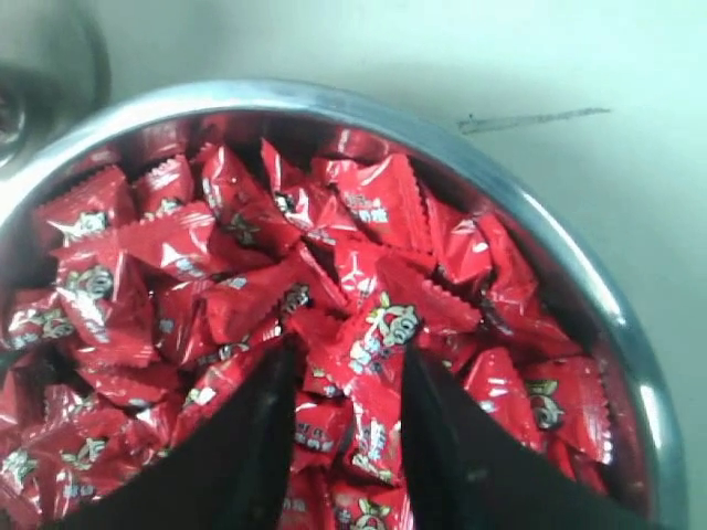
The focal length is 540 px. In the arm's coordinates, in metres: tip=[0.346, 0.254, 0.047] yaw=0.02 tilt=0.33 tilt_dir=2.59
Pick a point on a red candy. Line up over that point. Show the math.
Red candy: at (566, 391)
Where the gripper would land: (377, 341)
Offset right in the picture ≈ 0.050 m
Offset up in the picture ≈ -0.013 m
Picture right, in the arm's axes = (cos(yaw), sin(yaw)) = (cos(0.02), sin(0.02)) = (1.000, 0.020)
Picture up, in the arm's axes = (-sin(yaw), cos(yaw)) = (-0.020, 1.000)
Move = offset right × picture right + offset up × picture up = 0.050 × (1.000, 0.020) + (-0.013) × (-0.020, 1.000) = (0.050, -0.012) m
Target = tip + move = (0.346, 0.254) + (0.050, -0.012) = (0.396, 0.242) m
Length of the move = √(0.050² + (-0.012)²) = 0.051 m
Lined up before moving (within 0.02 m)? 0.051 ≥ 0.02, so no
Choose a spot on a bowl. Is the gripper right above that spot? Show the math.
Bowl: at (310, 118)
Where the gripper would land: (377, 341)
Offset right in the picture ≈ -0.020 m
Offset up in the picture ≈ 0.058 m
Picture right, in the arm's axes = (cos(yaw), sin(yaw)) = (cos(0.02), sin(0.02)) = (1.000, 0.020)
Picture up, in the arm's axes = (-sin(yaw), cos(yaw)) = (-0.020, 1.000)
Move = offset right × picture right + offset up × picture up = -0.020 × (1.000, 0.020) + 0.058 × (-0.020, 1.000) = (-0.021, 0.058) m
Target = tip + move = (0.346, 0.254) + (-0.021, 0.058) = (0.325, 0.312) m
Length of the move = √((-0.021)² + 0.058²) = 0.062 m
Lined up (within 0.02 m)? 0.062 ≥ 0.02, so no
